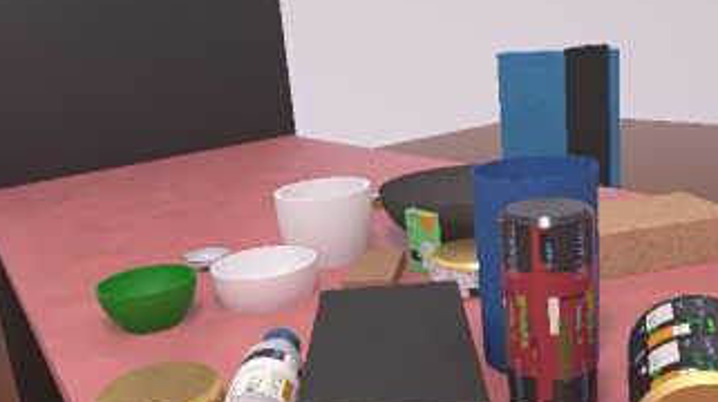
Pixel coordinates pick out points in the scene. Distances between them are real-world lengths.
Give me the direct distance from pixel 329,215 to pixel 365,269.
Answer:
82 millimeters
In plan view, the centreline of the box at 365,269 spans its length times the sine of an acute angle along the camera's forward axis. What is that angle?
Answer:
79°
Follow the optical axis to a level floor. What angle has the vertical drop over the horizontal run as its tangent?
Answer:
13°
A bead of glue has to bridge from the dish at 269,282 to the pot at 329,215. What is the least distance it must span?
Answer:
28 millimeters
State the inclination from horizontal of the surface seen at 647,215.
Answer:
1°
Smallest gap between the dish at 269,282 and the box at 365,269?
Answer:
28 millimeters
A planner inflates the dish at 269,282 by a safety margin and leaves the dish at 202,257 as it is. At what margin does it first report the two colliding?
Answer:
70 millimeters
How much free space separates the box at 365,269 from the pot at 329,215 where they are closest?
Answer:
12 millimeters
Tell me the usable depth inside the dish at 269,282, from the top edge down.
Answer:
34 millimeters
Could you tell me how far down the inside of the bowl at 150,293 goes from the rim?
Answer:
39 millimeters
